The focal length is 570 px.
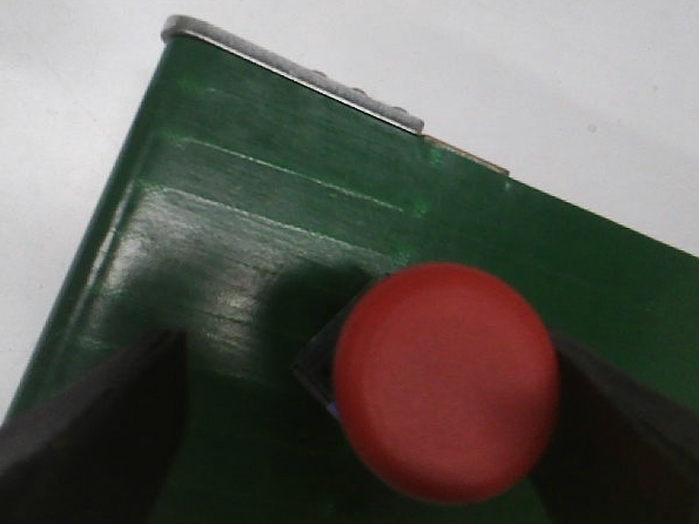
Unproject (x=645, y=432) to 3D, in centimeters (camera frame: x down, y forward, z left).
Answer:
(2.3, 7.9, -3.9)

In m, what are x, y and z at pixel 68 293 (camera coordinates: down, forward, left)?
(0.008, 0.154, 0.074)

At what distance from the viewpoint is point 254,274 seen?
16.3 cm

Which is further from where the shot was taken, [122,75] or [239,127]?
[122,75]

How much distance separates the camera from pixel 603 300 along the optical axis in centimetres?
19.0

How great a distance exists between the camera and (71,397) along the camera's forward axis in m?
0.087

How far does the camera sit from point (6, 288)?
210mm

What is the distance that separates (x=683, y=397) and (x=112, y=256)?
18.5cm

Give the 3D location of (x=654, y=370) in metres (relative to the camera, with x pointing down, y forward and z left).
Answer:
(0.035, 0.194, -0.100)

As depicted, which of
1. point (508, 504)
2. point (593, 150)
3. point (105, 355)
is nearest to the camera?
point (105, 355)

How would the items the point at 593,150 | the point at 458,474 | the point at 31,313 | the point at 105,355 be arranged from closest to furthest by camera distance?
the point at 458,474 < the point at 105,355 < the point at 31,313 < the point at 593,150

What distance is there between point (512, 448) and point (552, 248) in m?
0.099

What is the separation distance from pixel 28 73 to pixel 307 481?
177mm

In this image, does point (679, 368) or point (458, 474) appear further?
point (679, 368)

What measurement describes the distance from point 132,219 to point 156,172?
0.014 meters

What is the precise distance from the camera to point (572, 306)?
0.187 m

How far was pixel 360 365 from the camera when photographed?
10.1cm

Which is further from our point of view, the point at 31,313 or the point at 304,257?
the point at 31,313

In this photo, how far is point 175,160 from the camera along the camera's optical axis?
0.158m

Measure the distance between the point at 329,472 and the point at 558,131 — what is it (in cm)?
19.0

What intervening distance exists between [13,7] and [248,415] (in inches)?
6.98

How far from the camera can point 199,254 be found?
159 mm

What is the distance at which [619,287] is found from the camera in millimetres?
191
